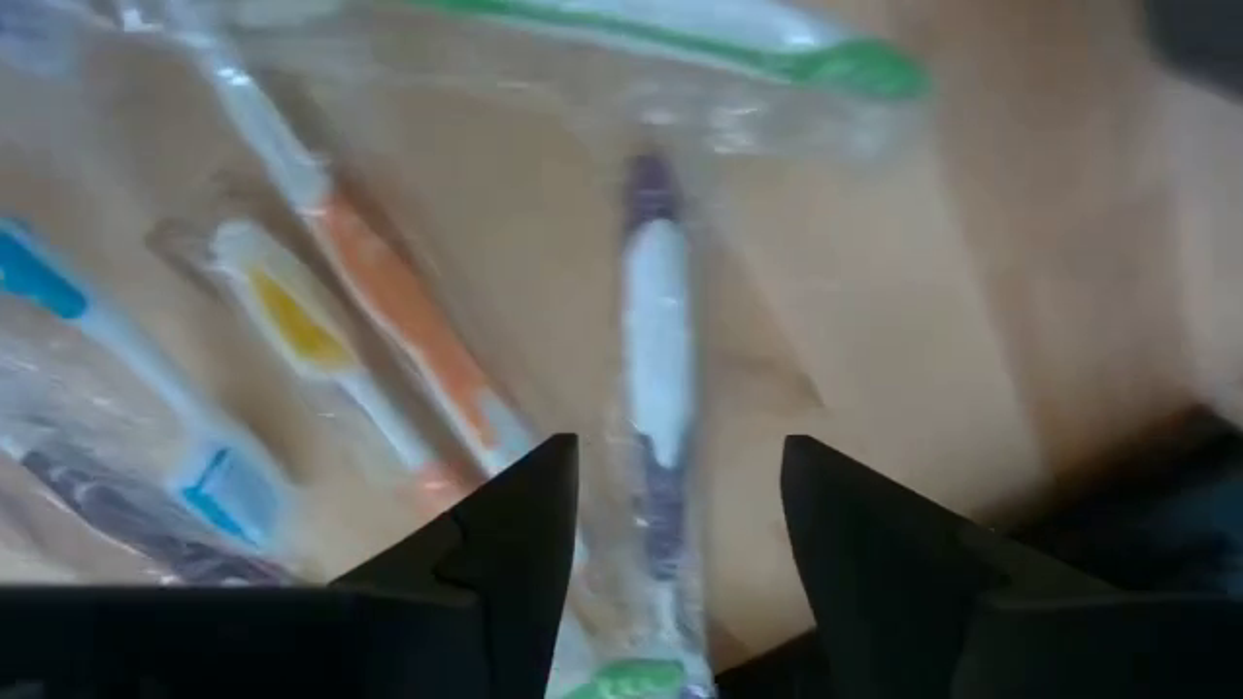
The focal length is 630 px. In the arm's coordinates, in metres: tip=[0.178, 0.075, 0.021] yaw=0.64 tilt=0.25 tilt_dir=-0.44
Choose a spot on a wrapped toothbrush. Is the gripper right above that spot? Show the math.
Wrapped toothbrush: pixel (657, 369)
Where the gripper would land: (650, 349)
Offset right in the image ~ 0.002 m
Offset up in the image ~ -0.005 m
Image right, in the arm's axes = (cos(yaw), sin(yaw)) = (cos(0.64), sin(0.64)) = (0.802, 0.597)
Image up, in the arm's axes = (-sin(yaw), cos(yaw)) = (-0.597, 0.802)
Move = offset right * image right + offset up * image up = 0.002 * (0.802, 0.597) + (-0.005) * (-0.597, 0.802) = (0.005, -0.003) m
Target = tip + move = (0.178, 0.075) + (0.005, -0.003) = (0.183, 0.072) m
Distance to move = sqrt(0.005**2 + (-0.003)**2) = 0.006 m
Lined up (within 0.02 m)? 0.006 < 0.02, so yes
